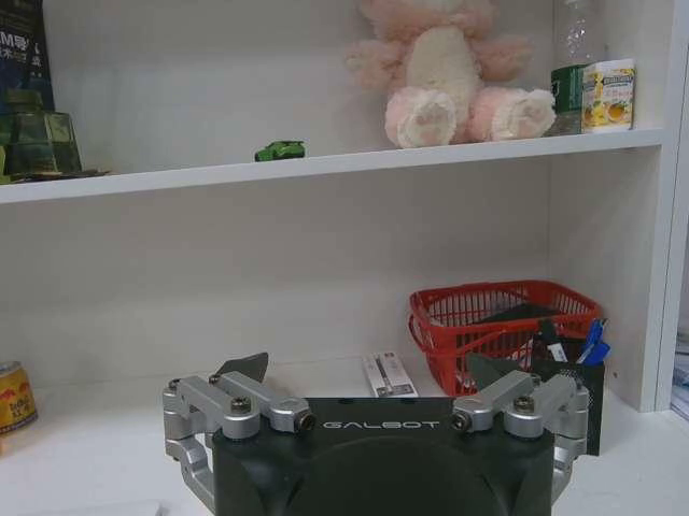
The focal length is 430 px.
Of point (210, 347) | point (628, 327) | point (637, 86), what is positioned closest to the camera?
point (637, 86)

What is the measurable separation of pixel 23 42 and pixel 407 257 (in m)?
0.639

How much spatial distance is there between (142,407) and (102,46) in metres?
0.548

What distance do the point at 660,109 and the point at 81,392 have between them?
909 mm

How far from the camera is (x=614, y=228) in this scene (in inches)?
21.50

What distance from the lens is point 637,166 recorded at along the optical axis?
0.494 meters

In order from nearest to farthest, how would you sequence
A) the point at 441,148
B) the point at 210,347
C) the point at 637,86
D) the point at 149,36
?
the point at 441,148, the point at 637,86, the point at 149,36, the point at 210,347

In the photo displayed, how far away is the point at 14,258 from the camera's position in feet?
2.267

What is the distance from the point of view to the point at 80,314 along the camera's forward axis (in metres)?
0.717

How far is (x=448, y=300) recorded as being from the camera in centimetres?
72.7

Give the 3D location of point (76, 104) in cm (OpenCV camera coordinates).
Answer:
(-41.2, -24.4, 64.2)

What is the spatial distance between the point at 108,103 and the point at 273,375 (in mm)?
498

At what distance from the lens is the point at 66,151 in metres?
0.550

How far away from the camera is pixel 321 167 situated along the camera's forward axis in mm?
443

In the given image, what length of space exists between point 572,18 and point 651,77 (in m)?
0.131

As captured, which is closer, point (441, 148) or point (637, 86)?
point (441, 148)

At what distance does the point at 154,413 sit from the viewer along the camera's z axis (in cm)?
62.9

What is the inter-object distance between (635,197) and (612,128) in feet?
0.284

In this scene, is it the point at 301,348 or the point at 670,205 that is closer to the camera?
the point at 670,205

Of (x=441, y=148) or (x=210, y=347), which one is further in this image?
(x=210, y=347)

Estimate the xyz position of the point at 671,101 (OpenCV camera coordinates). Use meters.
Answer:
(0.344, -0.173, 0.445)

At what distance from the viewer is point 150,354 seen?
2.419ft

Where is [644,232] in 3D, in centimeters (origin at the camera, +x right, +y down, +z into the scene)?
(34.9, -3.7, 49.2)
